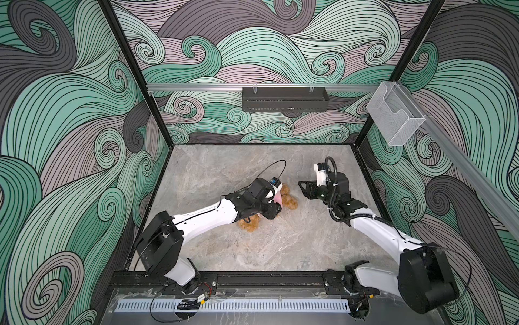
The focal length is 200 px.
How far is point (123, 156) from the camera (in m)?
0.841
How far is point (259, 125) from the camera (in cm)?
116.5
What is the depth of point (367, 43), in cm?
83.8
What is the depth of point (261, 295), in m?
0.734
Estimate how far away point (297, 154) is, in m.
1.187
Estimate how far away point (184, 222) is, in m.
0.468
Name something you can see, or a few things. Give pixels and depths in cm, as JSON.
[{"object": "back aluminium rail", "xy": [149, 87], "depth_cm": 96.0}, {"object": "white slotted cable duct", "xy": [340, 305], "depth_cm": 70.8}]
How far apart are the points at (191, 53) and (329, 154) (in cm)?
90.9
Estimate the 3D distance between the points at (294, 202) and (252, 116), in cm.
53.3
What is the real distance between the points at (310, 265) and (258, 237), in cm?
24.0
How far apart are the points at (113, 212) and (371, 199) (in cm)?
117.1
